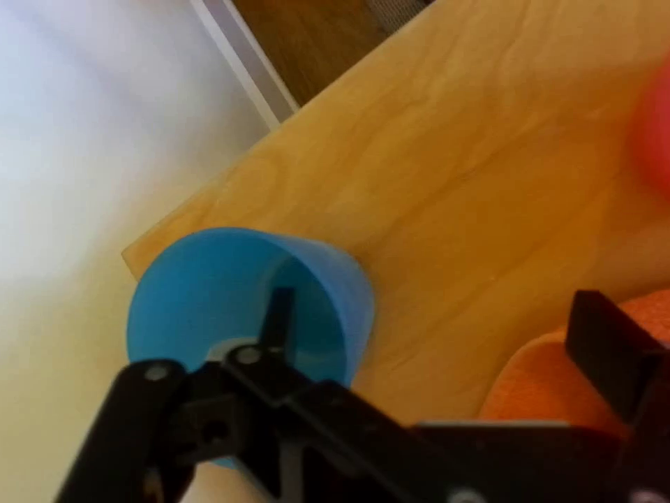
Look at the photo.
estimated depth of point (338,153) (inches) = 9.0
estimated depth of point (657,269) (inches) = 7.7
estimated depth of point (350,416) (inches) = 3.5
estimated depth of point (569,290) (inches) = 8.1
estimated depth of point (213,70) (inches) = 29.8
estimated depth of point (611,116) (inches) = 7.8
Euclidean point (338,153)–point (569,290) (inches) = 4.4
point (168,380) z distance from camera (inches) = 4.1
